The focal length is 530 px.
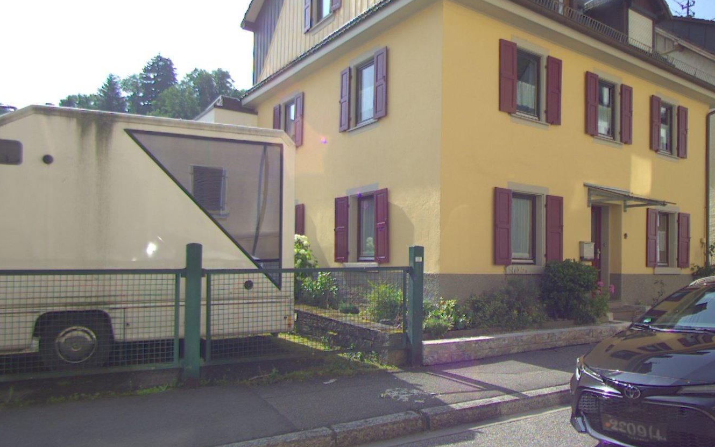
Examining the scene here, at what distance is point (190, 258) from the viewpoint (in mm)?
6112

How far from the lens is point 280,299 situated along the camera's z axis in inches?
303

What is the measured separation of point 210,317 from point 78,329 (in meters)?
1.54

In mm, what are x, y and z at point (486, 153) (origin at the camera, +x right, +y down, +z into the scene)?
(2364, -1224, 9582)

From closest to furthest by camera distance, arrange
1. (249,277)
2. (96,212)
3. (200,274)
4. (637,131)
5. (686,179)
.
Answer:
(200,274), (96,212), (249,277), (637,131), (686,179)

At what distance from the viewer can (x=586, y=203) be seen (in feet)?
36.7

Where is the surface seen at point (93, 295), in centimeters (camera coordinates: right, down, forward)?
(-324, 86, 677)

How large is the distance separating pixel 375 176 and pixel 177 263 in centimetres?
442

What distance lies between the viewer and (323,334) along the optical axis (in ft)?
28.2

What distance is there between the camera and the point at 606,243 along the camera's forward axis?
12001mm

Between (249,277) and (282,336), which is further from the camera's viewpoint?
(282,336)

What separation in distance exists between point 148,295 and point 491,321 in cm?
525

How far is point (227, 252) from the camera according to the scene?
292 inches

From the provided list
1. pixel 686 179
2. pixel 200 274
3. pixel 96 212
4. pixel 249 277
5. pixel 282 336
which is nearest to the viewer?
pixel 200 274

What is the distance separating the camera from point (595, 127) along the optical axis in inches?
449

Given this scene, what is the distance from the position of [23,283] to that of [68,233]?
73 centimetres

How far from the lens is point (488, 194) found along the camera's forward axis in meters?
9.55

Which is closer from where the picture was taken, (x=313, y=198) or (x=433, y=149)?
(x=433, y=149)

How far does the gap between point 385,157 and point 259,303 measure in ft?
13.0

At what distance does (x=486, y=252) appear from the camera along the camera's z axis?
9.48 m

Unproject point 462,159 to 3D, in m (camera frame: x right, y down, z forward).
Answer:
(1.87, -1.08, 9.27)

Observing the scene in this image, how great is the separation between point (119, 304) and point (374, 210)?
492 cm

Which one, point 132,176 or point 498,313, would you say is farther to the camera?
point 498,313
